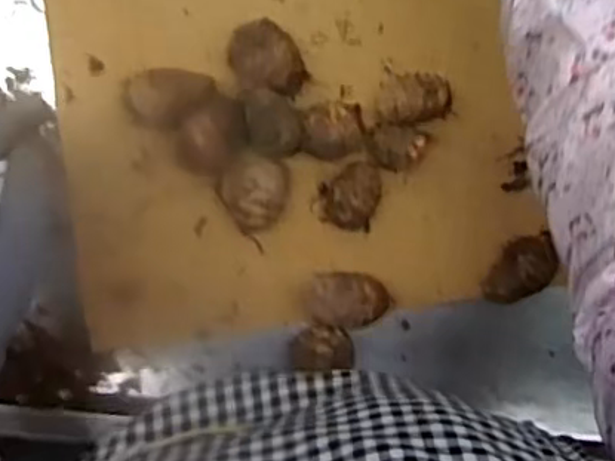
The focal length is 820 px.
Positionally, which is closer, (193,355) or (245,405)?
(245,405)

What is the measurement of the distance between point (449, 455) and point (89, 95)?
0.35 meters

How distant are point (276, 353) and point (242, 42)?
0.21 metres

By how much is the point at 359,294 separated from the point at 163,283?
0.13m

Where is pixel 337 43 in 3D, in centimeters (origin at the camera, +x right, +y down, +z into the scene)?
(2.0, -12.8, 56.4)

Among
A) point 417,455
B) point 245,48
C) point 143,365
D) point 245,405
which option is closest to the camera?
point 417,455

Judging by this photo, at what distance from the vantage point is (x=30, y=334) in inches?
21.84

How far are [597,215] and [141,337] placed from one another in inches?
12.29

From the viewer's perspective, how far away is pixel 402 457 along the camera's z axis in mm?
320

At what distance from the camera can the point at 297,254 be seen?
22.52 inches

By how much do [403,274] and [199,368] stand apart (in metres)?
0.16

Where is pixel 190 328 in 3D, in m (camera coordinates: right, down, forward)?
(-0.081, 0.067, 0.569)

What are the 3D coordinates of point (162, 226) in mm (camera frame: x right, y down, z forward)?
(-98, -3, 559)

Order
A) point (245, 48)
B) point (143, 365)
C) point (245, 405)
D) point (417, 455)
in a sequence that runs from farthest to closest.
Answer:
point (143, 365) → point (245, 48) → point (245, 405) → point (417, 455)

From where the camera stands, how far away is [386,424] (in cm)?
34.5

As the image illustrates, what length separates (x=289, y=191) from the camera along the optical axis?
1.850 ft

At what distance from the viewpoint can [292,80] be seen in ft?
1.75

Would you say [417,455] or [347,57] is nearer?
[417,455]

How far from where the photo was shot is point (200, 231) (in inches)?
22.06

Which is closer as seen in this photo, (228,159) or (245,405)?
(245,405)

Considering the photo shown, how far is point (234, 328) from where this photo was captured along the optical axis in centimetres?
57.0

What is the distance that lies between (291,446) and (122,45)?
312 millimetres

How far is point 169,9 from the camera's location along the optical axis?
21.49 inches
